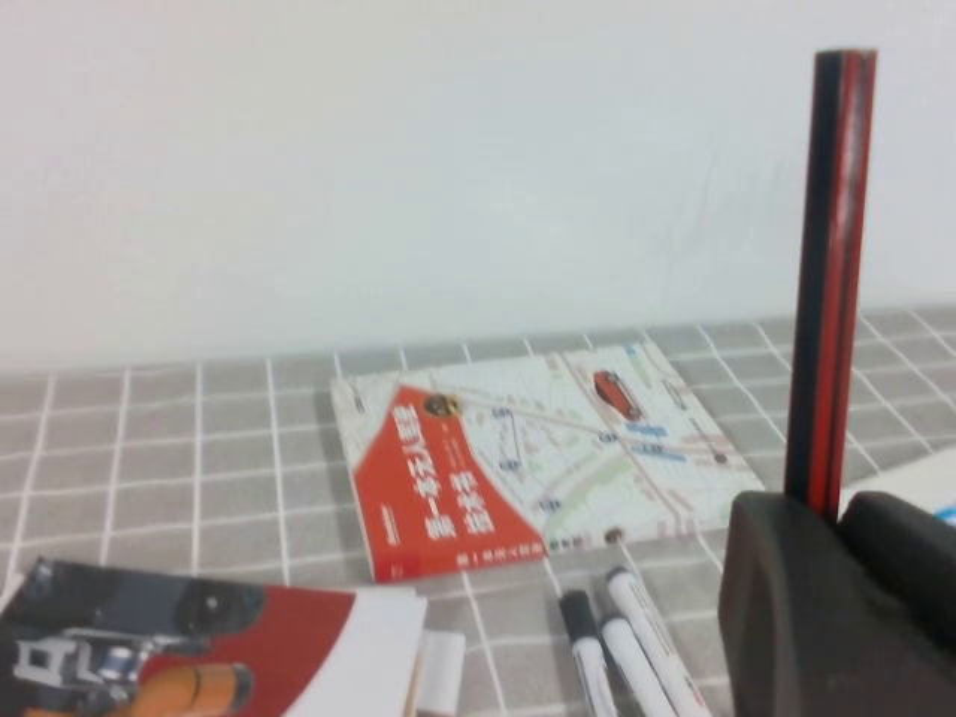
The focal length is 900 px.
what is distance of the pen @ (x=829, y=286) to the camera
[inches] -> 4.1
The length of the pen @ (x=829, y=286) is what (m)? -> 0.053
